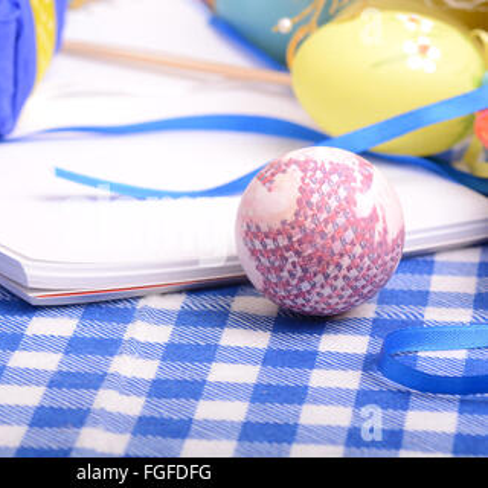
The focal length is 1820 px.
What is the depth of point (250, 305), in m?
0.514
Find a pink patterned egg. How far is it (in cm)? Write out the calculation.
Location: (319, 231)
Opposite edges: (247, 273), (392, 189)
Span in the image = sqrt((392 - 247)^2 + (273 - 189)^2) = 168 px
Real span: about 4.5 cm
Depth = focal length * real span / span in the image = 1820 * 4.5 / 168 = 48.8 cm
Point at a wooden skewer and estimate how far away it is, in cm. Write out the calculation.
Location: (173, 63)
Opposite edges: (63, 44), (288, 78)
Span in the image = sqrt((288 - 63)^2 + (78 - 44)^2) = 228 px
Real span: about 8.1 cm
Depth = focal length * real span / span in the image = 1820 * 8.1 / 228 = 64.7 cm
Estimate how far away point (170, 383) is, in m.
0.485
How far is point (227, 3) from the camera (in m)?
0.648
